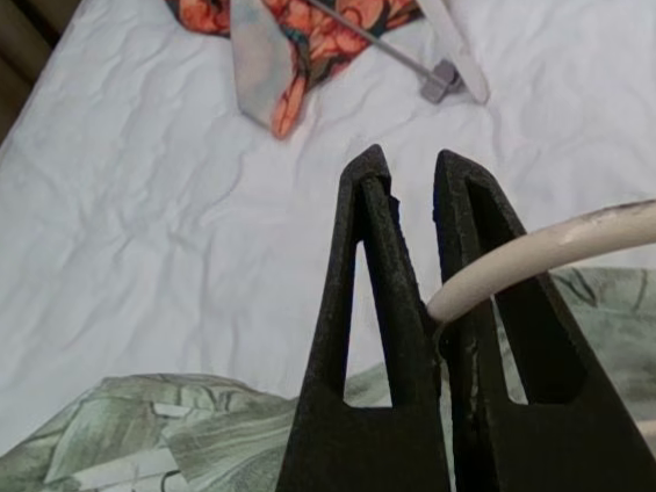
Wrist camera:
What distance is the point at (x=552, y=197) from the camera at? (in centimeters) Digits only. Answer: 72.9
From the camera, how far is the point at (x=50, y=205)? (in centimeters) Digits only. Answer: 96.7
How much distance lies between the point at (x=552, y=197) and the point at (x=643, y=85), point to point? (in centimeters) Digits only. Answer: 15.9
